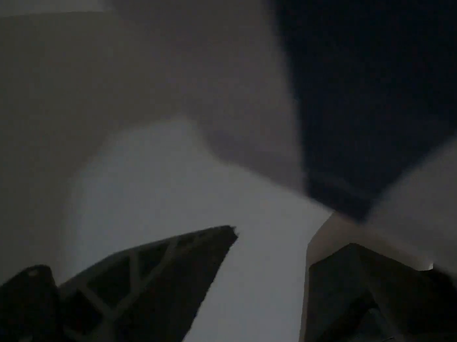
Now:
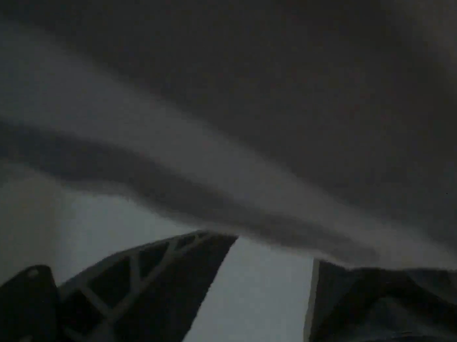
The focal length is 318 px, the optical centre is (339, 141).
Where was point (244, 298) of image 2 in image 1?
[241, 317]
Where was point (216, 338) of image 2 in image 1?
out of view
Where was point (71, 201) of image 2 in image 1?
[74, 224]
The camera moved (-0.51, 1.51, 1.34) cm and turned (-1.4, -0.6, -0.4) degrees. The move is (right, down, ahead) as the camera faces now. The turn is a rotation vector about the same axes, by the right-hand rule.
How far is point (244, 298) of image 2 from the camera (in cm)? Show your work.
In image 1: (241, 317)
Lens distortion: too large to triangulate
Depth by eye ≈ 24.6 cm
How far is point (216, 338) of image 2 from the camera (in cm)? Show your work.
In image 1: out of view, so can't triangulate
Depth by eye ≈ 22.6 cm
